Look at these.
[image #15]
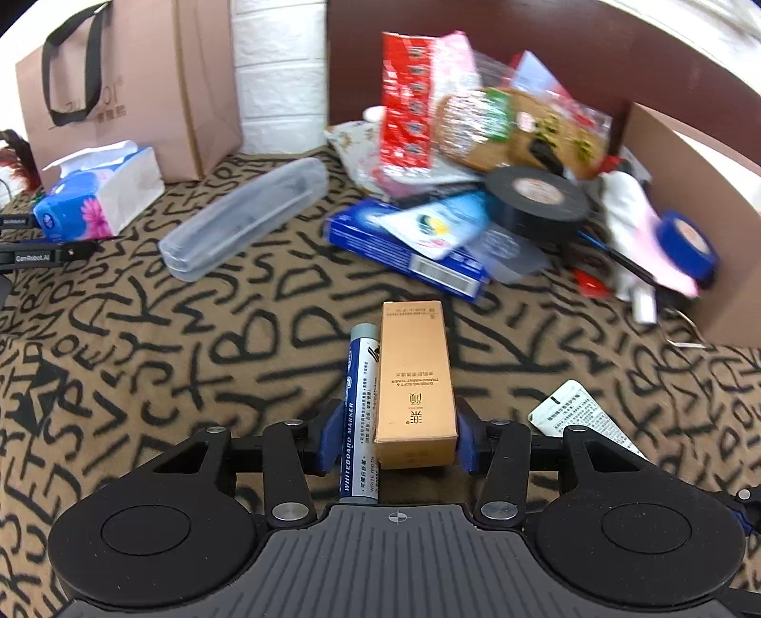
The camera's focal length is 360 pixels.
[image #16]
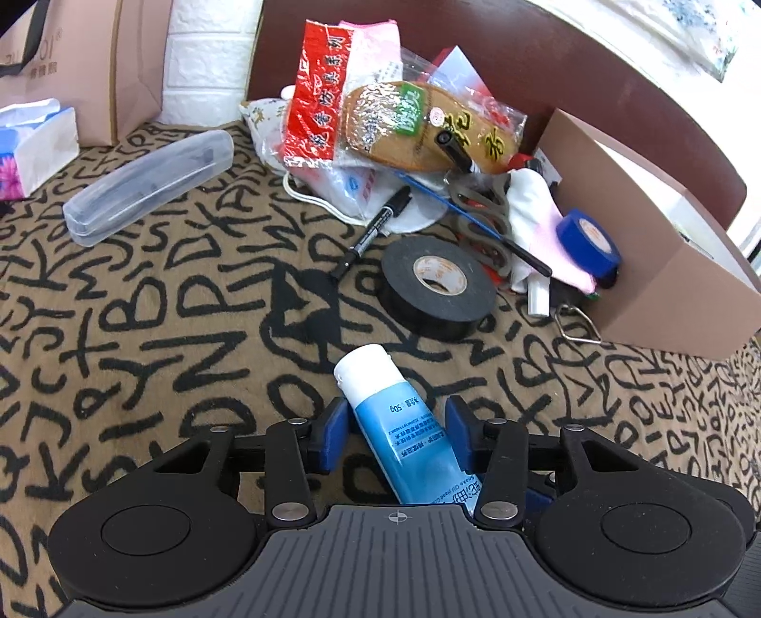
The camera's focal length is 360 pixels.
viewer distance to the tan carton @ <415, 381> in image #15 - 13.6 cm
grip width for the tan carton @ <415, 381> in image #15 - 2.8 cm
